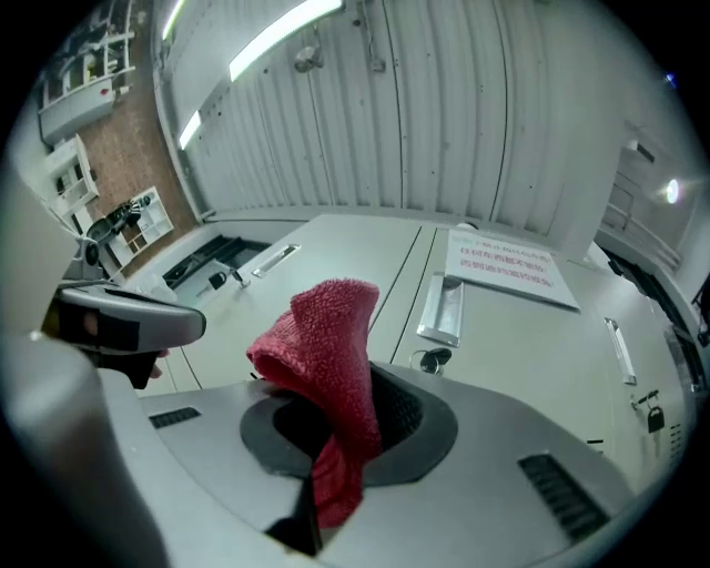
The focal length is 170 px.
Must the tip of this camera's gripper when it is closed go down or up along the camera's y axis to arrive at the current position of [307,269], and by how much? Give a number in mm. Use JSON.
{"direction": "up", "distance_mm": 72}

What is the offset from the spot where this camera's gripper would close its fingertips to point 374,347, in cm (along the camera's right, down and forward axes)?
(2.7, 1.1, 4.7)

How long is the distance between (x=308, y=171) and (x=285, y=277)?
1728mm

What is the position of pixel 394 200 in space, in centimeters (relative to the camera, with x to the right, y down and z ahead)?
(34.9, -69.5, 135.0)

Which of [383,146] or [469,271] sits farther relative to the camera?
[383,146]

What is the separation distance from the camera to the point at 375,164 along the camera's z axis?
1.213 m

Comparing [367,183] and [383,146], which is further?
[367,183]

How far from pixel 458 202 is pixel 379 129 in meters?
0.824

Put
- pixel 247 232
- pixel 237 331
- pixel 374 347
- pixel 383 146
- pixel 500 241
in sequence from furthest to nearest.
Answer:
pixel 247 232 > pixel 383 146 > pixel 500 241 > pixel 237 331 > pixel 374 347

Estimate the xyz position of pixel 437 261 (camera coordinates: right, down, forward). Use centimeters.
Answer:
(12.8, -2.9, 24.0)

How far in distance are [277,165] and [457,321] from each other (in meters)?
2.254

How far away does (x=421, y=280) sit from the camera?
215mm

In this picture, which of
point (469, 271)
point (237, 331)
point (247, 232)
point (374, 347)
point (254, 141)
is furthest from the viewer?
point (247, 232)

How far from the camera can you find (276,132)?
53.24 inches

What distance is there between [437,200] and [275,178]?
6.016ft

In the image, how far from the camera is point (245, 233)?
243.9cm

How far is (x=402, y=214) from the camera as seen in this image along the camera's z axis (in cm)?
128.0

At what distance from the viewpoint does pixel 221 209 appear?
9.637 ft

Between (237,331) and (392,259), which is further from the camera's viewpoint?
(392,259)

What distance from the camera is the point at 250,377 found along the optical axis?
0.140 meters

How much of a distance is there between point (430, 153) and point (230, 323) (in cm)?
144.3

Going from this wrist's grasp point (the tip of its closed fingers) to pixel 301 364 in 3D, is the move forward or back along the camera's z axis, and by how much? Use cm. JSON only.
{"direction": "back", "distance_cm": 4.9}

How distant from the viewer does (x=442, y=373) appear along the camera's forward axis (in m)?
0.124

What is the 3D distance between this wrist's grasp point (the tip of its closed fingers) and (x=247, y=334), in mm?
146

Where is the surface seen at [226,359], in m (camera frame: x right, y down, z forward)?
(-0.146, 0.092, 0.156)

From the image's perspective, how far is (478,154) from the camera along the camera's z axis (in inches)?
32.22

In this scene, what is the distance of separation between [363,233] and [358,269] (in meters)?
0.121
